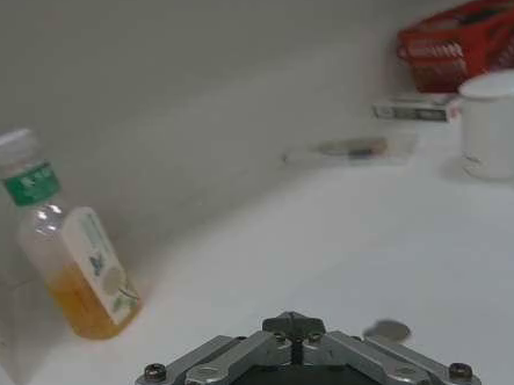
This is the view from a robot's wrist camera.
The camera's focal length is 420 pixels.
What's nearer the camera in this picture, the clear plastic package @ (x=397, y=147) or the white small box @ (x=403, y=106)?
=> the clear plastic package
